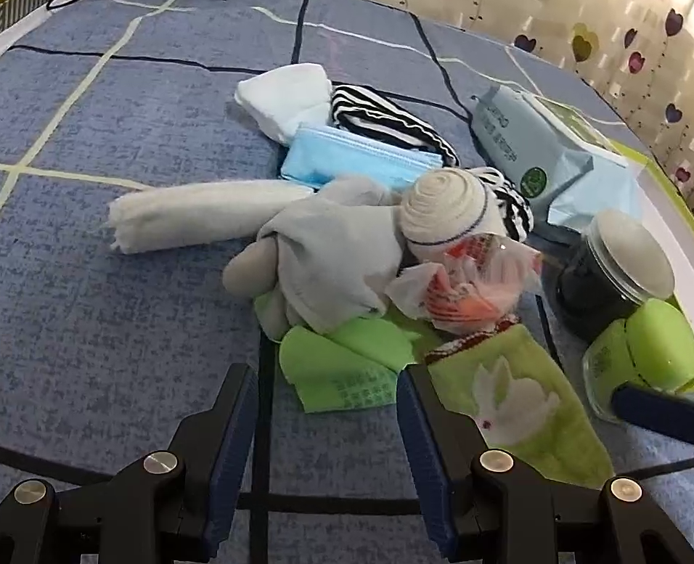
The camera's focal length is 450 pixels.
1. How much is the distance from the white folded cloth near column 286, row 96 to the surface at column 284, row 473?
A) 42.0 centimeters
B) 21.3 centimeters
B
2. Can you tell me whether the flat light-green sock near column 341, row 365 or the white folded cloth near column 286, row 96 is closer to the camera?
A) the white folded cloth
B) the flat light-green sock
B
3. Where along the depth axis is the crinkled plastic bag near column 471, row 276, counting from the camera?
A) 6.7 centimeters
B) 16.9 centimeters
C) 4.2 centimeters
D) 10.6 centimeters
B
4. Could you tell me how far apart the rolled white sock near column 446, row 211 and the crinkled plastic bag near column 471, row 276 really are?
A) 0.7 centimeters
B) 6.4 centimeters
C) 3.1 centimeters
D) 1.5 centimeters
C
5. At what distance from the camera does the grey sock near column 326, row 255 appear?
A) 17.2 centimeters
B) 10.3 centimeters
A
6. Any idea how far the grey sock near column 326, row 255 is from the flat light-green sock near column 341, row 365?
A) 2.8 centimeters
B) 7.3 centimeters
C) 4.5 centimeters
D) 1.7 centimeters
C
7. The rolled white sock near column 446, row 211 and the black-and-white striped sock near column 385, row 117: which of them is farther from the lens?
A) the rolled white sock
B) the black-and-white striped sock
B
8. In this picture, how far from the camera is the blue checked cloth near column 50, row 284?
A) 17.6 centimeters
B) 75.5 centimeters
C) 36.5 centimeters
A
